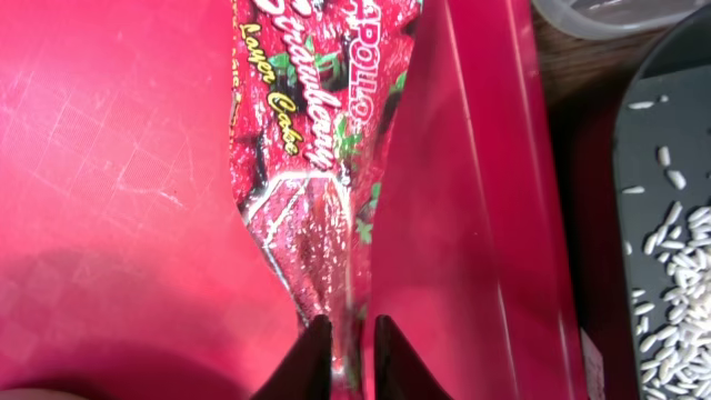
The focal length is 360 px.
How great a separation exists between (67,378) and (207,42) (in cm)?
12.4

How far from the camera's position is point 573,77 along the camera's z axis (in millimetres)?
101

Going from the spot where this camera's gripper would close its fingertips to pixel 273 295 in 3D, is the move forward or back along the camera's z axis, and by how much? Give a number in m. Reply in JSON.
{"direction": "forward", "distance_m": 0.022}

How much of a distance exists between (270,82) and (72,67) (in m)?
0.073

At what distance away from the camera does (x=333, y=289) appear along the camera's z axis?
8.5cm

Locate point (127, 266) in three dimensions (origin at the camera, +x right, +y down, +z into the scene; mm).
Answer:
(-74, 22, 118)

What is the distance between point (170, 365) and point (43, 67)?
104mm

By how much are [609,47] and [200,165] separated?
0.123 meters

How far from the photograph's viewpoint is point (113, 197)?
11.5cm

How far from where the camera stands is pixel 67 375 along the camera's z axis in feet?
0.407

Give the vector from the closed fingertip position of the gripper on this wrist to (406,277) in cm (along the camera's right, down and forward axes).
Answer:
(1.7, -1.0, 1.9)

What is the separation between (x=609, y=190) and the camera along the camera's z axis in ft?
0.238

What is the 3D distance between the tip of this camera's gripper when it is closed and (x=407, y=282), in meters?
0.028

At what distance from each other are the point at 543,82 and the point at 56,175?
153 mm

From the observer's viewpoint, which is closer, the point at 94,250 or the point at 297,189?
the point at 297,189

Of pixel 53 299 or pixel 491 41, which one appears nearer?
pixel 491 41

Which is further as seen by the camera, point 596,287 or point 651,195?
point 651,195

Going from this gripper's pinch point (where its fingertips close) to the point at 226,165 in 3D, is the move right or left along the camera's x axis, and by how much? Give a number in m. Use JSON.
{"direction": "left", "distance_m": 0.039}

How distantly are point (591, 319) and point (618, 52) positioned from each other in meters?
0.072

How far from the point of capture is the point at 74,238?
117 mm

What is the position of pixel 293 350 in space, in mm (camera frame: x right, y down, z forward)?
(-12, 31, 72)

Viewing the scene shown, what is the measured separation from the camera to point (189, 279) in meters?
0.118

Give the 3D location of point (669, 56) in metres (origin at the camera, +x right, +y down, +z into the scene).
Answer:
(0.084, -0.038, 0.095)

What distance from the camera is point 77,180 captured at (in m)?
0.115

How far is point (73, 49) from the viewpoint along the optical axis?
0.109 meters
